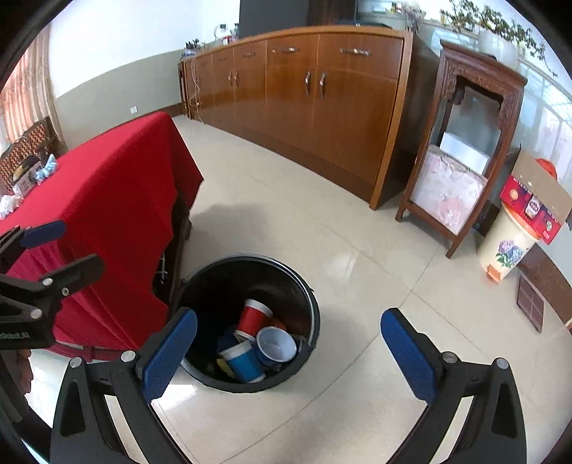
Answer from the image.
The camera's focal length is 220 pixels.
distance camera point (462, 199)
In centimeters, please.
Around 59.7 cm
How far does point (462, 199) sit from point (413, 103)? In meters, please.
Around 0.405 m
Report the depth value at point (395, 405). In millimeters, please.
Around 389 mm
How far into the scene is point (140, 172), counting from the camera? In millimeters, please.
Around 349 mm
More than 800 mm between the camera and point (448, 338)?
No
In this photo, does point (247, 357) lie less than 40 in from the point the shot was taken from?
Yes
